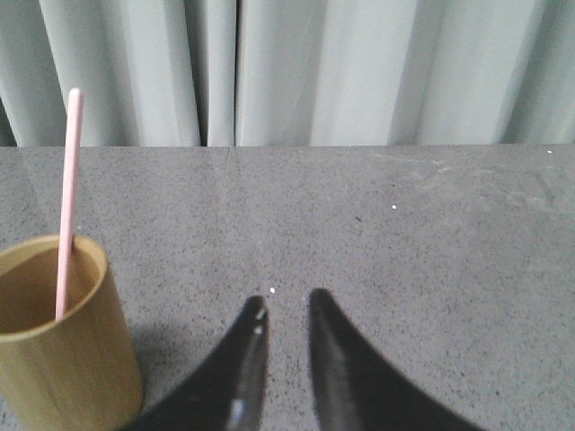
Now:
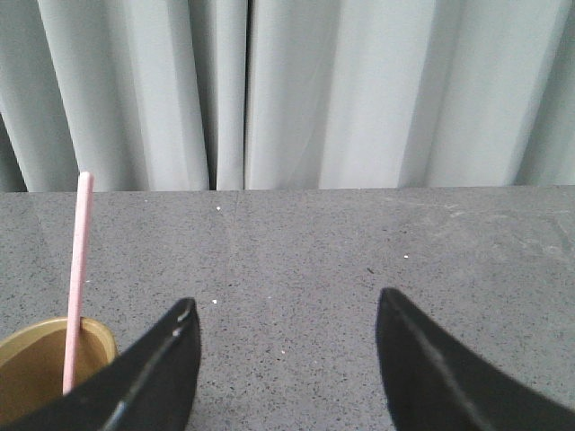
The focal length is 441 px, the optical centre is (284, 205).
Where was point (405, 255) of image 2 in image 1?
[393, 205]
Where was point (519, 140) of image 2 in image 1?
[508, 97]
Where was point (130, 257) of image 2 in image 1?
[121, 206]
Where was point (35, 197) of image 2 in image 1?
[25, 151]
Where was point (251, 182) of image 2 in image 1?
[242, 139]
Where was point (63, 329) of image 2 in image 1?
[55, 248]
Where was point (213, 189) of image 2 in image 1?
[204, 145]
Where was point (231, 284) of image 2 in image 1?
[222, 230]
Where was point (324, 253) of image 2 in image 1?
[314, 204]
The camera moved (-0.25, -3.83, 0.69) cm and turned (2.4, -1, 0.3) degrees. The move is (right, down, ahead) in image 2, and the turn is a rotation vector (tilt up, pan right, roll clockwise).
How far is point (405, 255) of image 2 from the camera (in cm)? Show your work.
Match in image 1: (393, 205)
Lens distortion: small
Without the rotation = (393, 205) rotated by (-2.4, 1, -0.3) degrees = (401, 223)
Parallax in y = 223 - 255 = -32 px
Pixels from centre = 223 - 205 = 18 px
Depth = (focal length × move down - pixels from centre × move ahead) / parallax = (441 × (-3.83) - 18 × 0.69) / (-32) = (-1689.03 - 12.42) / (-32) = -1701.45 / (-32) = 53.2 cm
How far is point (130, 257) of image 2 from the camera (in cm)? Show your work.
Match in image 1: (121, 206)
Lens distortion: small
Without the rotation = (121, 206) rotated by (-2.4, 1, -0.3) degrees = (130, 225)
Parallax in y = 225 - 257 = -32 px
Pixels from centre = 225 - 205 = 20 px
Depth = (focal length × move down - pixels from centre × move ahead) / parallax = (441 × (-3.83) - 20 × 0.69) / (-32) = (-1689.03 - 13.8) / (-32) = -1702.83 / (-32) = 53.2 cm
